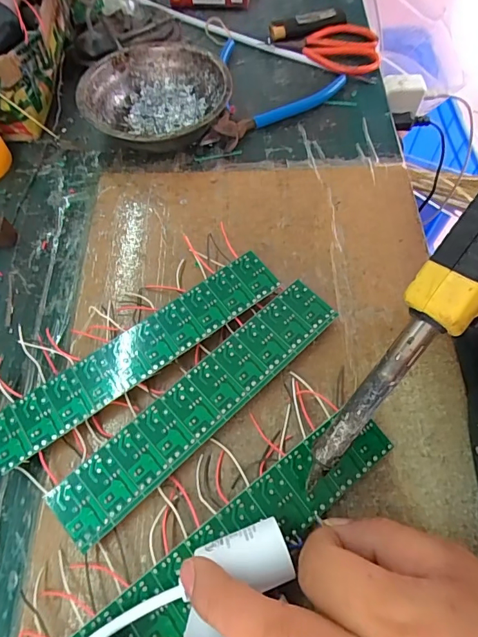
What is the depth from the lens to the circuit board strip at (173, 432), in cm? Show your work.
Edge pixels: (62, 526), (319, 299)
Actual span parallel to the image plane: about 21.0 cm
Apparent span = sqrt((319 - 62)^2 + (526 - 299)^2) = 343 px
Focal length: about 420 px
Distance from the camera = focal length * actual span / apparent span = 420 * 21.0 / 343 = 25.7 cm
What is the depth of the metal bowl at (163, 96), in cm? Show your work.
Edge pixels: (75, 96), (231, 96)
Actual span parallel to the image plane: about 13.7 cm
Apparent span = 231 - 75 = 156 px
Distance from the camera = focal length * actual span / apparent span = 420 * 13.7 / 156 = 36.9 cm
